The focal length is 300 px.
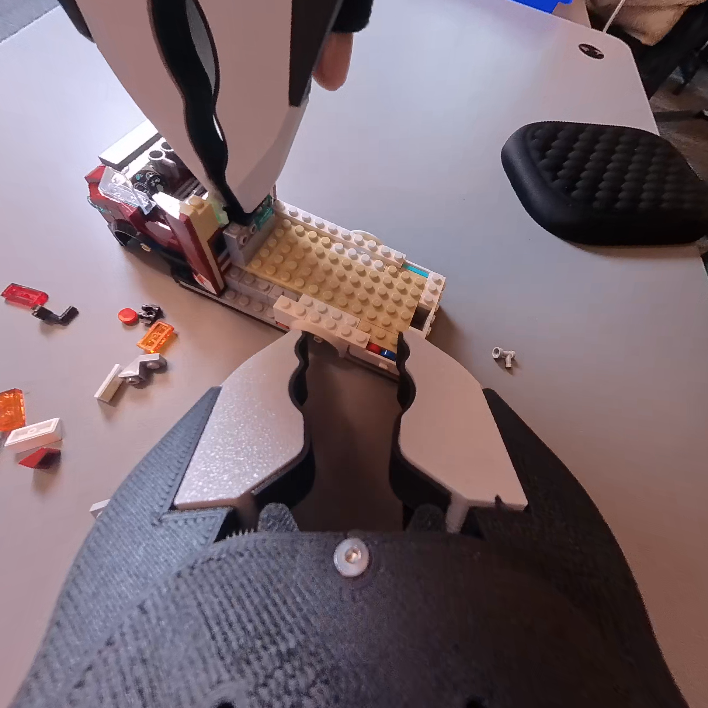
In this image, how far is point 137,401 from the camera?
0.447 feet

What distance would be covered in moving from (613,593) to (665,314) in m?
0.254

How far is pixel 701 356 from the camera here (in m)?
0.204

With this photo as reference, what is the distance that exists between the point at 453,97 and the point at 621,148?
15.3cm

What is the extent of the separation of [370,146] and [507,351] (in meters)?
0.190

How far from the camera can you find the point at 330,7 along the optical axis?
0.072 m

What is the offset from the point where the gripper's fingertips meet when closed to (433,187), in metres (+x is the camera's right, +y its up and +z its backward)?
(0.062, 0.119, -0.084)

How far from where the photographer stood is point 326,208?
0.664ft

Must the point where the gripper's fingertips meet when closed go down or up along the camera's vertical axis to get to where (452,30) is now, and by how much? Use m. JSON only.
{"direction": "up", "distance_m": 0.365}

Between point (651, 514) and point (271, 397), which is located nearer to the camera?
point (271, 397)

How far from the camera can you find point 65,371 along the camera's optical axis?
5.37 inches

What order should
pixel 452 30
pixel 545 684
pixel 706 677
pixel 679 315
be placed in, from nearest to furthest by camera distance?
pixel 545 684, pixel 706 677, pixel 679 315, pixel 452 30

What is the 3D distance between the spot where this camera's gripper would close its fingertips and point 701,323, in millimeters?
264

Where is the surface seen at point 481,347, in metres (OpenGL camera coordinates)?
(0.076, 0.004, -0.178)

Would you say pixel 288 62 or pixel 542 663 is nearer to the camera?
pixel 542 663

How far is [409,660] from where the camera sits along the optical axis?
4.0 centimetres

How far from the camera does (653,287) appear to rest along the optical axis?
223 millimetres

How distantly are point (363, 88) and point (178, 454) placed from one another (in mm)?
331

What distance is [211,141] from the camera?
11.2cm

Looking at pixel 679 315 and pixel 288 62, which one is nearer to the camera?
pixel 288 62

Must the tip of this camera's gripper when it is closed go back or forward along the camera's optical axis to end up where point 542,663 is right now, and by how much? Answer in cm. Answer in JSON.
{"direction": "back", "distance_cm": 10.5}

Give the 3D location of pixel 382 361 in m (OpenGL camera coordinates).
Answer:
(0.014, -0.004, -0.145)

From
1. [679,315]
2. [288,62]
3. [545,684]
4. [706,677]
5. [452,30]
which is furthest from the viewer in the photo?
[452,30]

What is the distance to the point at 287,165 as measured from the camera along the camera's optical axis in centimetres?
21.3

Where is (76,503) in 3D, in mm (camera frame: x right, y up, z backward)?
(-110, -59, -118)

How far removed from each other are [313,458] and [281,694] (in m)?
0.047

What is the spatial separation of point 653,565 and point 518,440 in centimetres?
14.8
